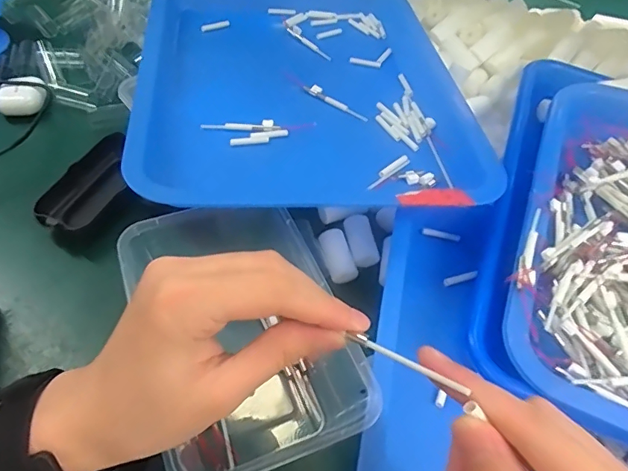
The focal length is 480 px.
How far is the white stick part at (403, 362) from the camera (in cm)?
18.4
